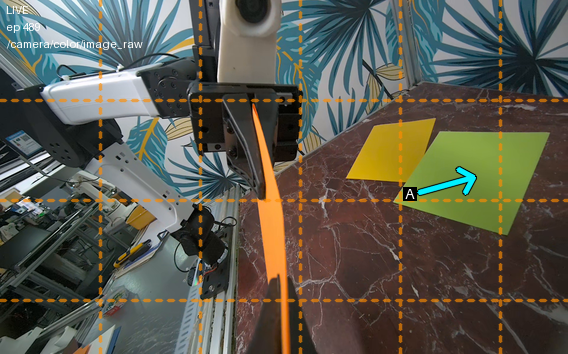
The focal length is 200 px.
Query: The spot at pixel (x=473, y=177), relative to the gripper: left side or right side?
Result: From what I can see, right.
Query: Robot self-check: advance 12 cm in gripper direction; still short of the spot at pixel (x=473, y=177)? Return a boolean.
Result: true
